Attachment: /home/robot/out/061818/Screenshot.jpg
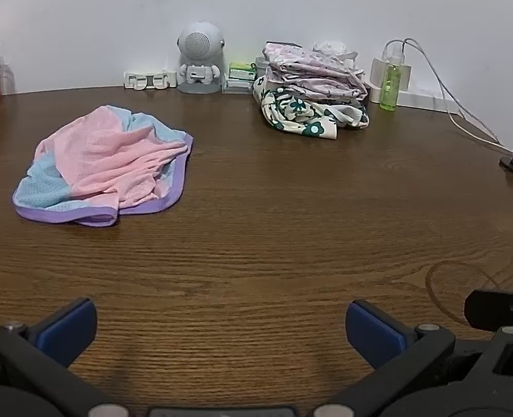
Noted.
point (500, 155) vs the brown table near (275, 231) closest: The brown table near (275, 231).
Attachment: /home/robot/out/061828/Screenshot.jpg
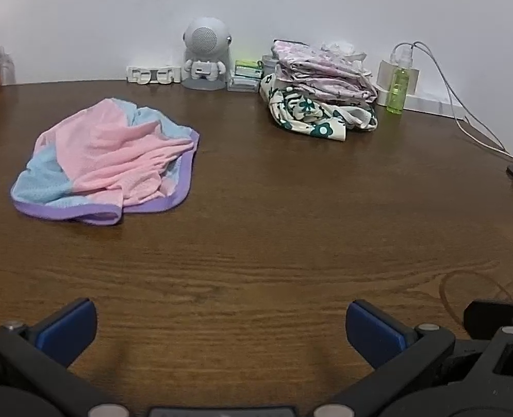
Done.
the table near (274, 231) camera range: 32 cm.
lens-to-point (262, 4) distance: 65 cm.
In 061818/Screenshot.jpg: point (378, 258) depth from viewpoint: 31 cm.
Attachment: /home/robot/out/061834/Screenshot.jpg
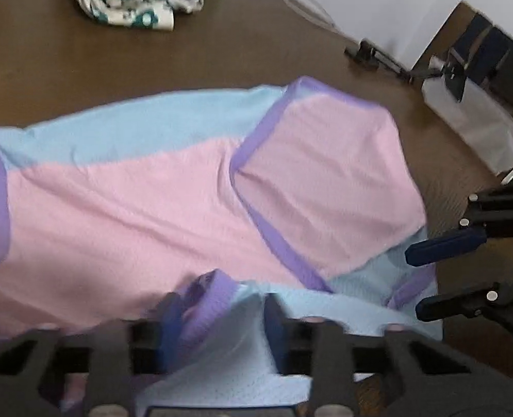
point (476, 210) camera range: 25 cm.
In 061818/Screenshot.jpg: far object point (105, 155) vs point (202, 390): Point (105, 155).
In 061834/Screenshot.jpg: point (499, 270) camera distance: 33 cm.
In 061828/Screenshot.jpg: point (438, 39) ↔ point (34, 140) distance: 77 cm.
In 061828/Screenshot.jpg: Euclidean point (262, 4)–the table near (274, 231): 52 cm.
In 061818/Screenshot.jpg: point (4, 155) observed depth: 43 cm.
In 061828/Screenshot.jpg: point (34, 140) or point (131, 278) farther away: Point (34, 140).
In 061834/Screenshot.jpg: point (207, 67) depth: 36 cm.
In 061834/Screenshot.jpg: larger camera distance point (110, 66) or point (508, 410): Point (110, 66).
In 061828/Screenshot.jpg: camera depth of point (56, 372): 7 cm.
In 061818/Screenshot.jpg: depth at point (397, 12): 68 cm.
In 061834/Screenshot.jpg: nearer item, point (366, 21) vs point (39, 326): Point (39, 326).
